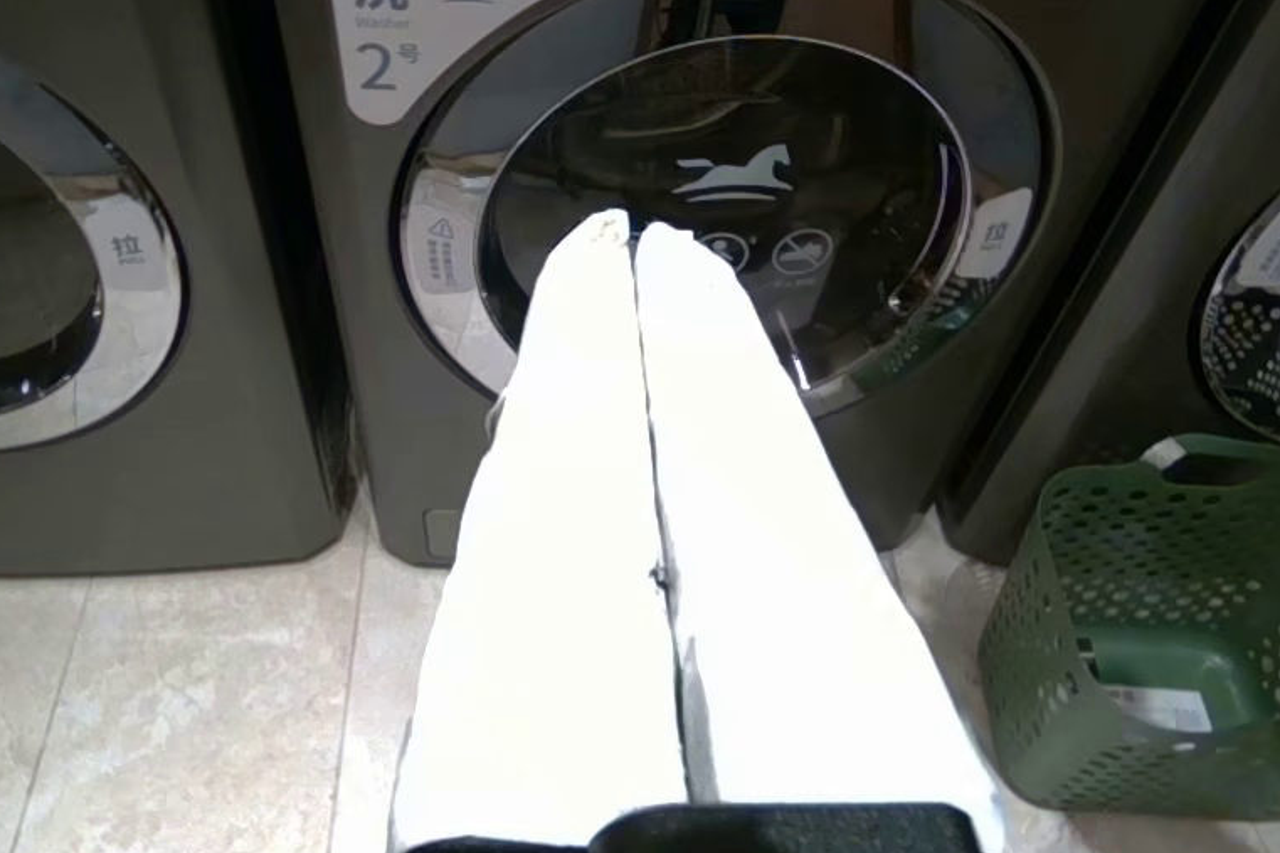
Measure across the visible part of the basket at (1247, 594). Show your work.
Physical size ≈ 40.2 cm
Edge pixels: (1247, 443), (1247, 820)
Apparent size = 820 - 443 = 377 px
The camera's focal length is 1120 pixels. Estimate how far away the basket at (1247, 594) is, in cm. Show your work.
Distance from the camera = focal length × physical size / apparent size = 1120 × 40.2 / 377 = 119.4 cm
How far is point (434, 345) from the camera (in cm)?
103.9
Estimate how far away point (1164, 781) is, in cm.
111.2
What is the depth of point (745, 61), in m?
0.819
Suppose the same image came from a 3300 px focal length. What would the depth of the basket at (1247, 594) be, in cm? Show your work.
Distance from the camera = focal length × physical size / apparent size = 3300 × 40.2 / 377 = 351.9 cm
